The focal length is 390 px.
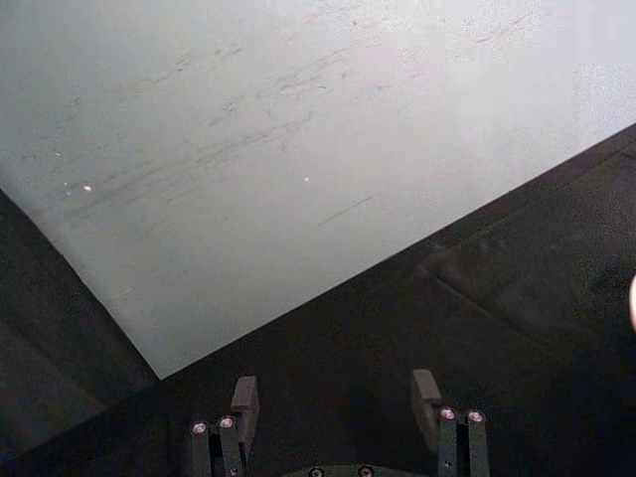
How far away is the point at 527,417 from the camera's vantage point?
0.254m

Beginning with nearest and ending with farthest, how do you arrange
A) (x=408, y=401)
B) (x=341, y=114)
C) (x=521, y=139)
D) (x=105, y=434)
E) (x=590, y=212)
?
1. (x=408, y=401)
2. (x=105, y=434)
3. (x=590, y=212)
4. (x=341, y=114)
5. (x=521, y=139)

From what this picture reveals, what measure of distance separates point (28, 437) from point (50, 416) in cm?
3.4

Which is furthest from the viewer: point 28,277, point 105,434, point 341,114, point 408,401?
point 341,114

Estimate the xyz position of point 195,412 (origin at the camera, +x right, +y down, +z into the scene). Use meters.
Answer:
(-0.114, 0.166, 0.358)

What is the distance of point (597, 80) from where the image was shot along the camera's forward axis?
881 millimetres

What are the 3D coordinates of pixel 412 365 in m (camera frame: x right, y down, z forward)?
(0.076, 0.107, 0.316)

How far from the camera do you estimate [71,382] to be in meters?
0.588

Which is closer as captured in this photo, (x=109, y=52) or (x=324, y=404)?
(x=324, y=404)

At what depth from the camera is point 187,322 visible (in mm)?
724

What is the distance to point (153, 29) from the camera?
57.0 cm

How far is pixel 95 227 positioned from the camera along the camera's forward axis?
625mm

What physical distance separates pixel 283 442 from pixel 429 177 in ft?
2.079

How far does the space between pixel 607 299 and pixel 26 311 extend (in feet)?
2.261

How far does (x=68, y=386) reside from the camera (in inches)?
22.98

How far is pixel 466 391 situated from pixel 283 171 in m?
0.504

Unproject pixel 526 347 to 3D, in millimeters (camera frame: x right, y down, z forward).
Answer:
(158, 87, 296)

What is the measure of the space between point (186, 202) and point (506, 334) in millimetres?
528

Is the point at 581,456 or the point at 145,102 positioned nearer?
the point at 581,456

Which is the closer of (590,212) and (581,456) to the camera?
(581,456)

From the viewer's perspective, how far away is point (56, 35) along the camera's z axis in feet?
1.754

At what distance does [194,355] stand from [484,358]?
23.47 inches

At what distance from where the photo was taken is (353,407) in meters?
0.302
